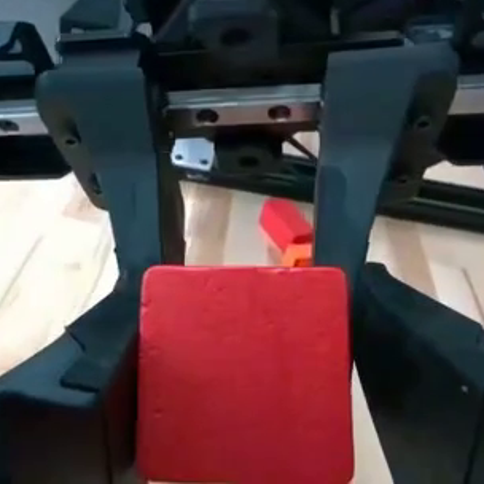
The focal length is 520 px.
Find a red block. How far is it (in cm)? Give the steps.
Position in the image: (287, 228)
Edge pixels: (269, 236), (300, 211)
Span in the image = sqrt((300 - 269)^2 + (236 - 211)^2) = 40 px
Physical span: about 4.2 cm
Depth = focal length * physical span / span in the image = 520 * 4.2 / 40 = 54.6 cm
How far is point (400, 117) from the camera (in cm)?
11.1
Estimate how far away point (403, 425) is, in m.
0.079
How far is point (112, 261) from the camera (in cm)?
49.1
